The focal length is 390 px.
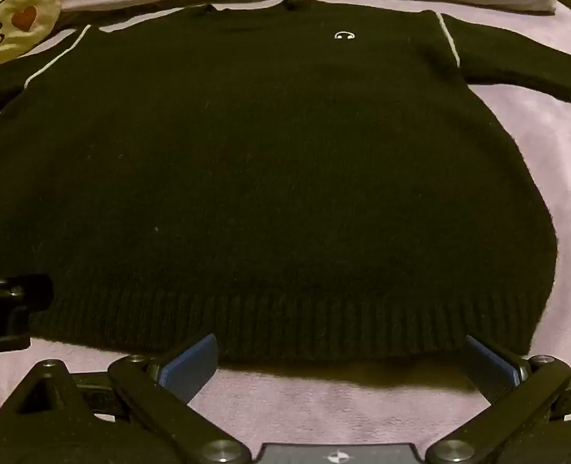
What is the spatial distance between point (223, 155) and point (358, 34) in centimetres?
29.7

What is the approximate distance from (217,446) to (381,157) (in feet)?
0.853

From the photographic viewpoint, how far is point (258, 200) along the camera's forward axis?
26.9cm

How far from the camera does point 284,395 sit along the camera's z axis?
205 mm

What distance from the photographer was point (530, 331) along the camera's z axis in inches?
7.65

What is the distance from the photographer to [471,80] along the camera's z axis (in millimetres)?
409

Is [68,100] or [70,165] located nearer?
[70,165]

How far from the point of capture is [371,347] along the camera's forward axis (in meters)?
0.202

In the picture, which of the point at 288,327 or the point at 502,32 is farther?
the point at 502,32

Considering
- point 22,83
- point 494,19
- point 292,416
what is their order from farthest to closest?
1. point 494,19
2. point 22,83
3. point 292,416

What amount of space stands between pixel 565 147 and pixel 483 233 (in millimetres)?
187

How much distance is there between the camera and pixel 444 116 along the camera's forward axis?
321 mm

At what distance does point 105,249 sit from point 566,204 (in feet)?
1.163

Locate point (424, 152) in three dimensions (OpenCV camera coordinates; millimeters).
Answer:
(105, -62, 287)

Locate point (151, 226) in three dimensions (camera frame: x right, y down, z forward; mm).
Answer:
(-92, -4, 262)

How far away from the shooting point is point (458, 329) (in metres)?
0.199

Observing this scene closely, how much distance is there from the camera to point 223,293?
229 millimetres

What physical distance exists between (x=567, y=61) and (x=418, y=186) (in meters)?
0.451

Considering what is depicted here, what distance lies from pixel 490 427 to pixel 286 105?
0.329 m

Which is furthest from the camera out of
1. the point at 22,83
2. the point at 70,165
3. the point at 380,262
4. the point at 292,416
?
the point at 22,83

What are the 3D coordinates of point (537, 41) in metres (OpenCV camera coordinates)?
(0.425, -0.340, 0.526)

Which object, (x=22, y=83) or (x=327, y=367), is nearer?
(x=327, y=367)

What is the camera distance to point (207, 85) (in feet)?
1.271
